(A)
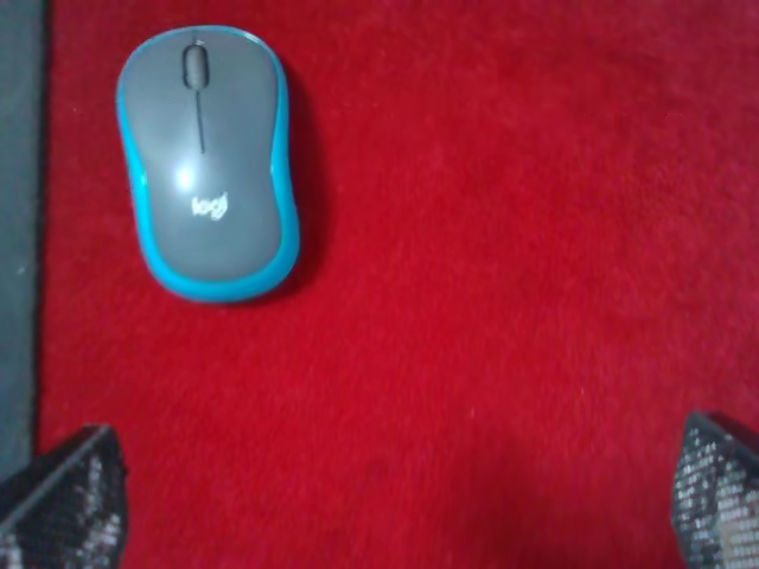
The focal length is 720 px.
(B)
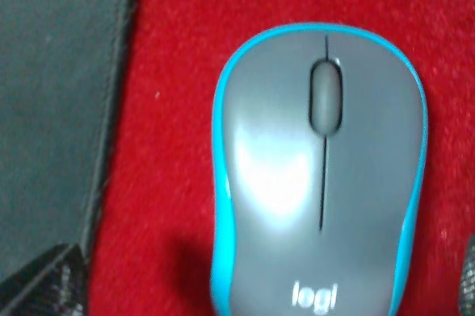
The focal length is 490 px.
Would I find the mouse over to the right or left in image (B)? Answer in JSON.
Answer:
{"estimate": "right"}
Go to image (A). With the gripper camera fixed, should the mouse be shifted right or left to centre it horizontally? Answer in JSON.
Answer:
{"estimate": "right"}
